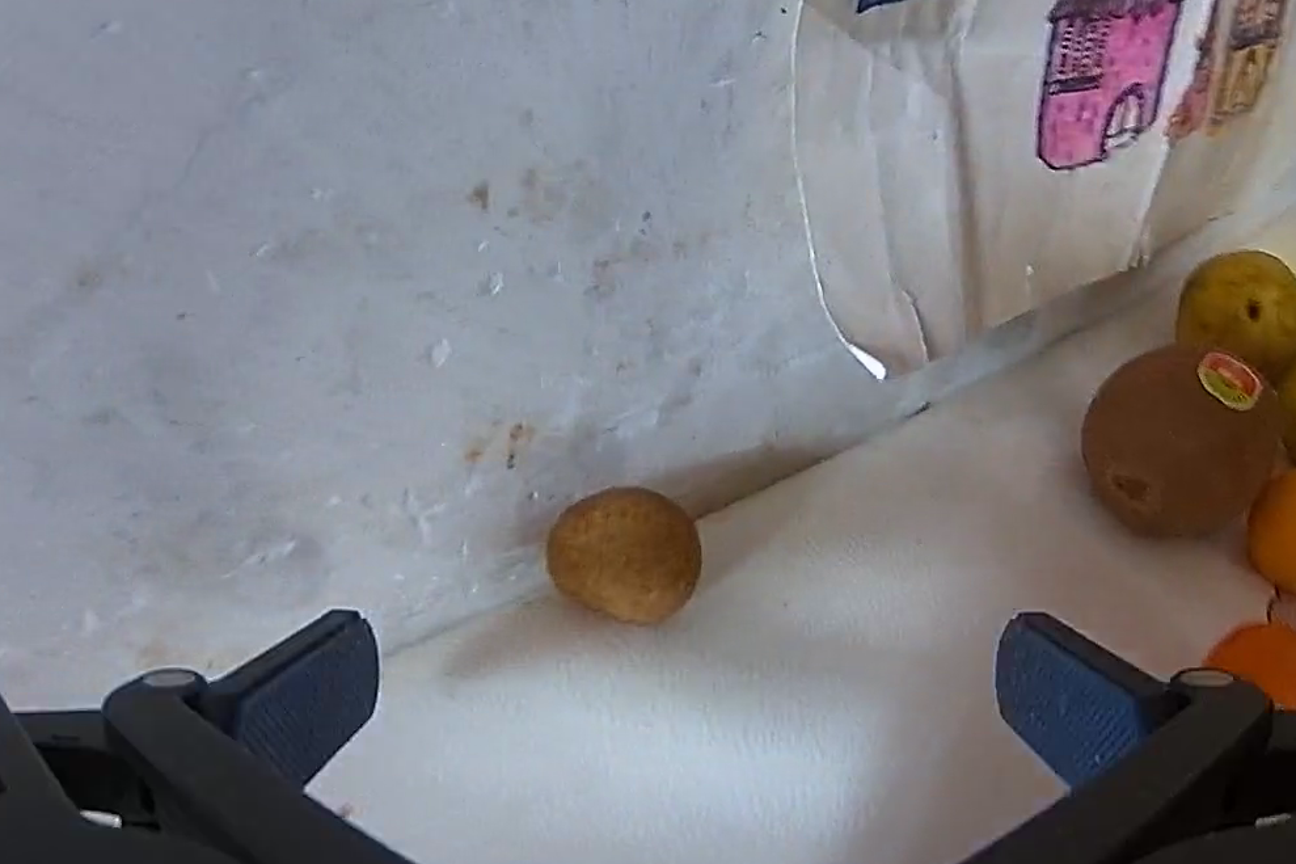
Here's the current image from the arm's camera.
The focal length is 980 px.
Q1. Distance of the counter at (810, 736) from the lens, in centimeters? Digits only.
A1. 17.7

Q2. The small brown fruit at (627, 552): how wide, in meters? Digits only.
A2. 0.030

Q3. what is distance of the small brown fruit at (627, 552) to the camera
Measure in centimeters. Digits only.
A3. 17.9

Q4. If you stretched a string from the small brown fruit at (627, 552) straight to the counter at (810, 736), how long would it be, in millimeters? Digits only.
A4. 50

